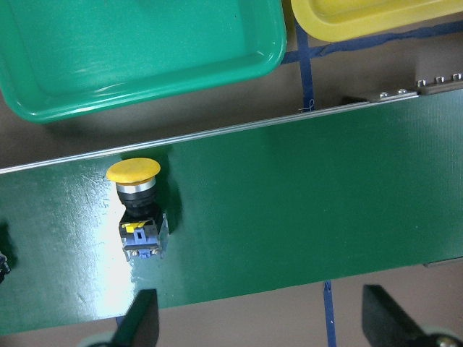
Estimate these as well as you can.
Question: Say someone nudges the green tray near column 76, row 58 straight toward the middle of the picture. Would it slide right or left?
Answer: right

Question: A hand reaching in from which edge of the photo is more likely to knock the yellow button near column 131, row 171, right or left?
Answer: left

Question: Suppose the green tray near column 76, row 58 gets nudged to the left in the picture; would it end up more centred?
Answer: no

